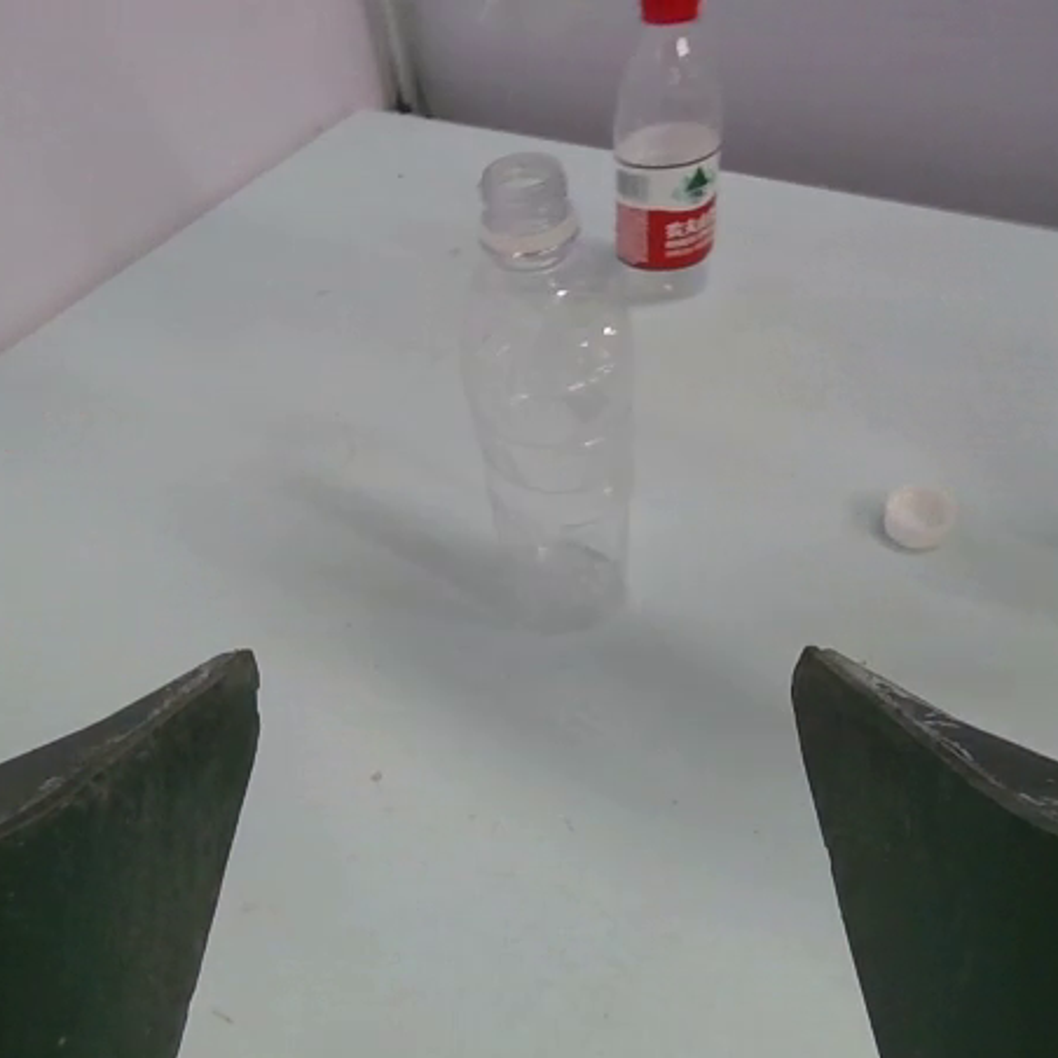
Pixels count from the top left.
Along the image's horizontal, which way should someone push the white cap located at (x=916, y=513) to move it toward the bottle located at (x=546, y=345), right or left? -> Left.
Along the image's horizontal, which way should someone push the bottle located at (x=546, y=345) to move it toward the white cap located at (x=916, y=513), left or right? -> Right.
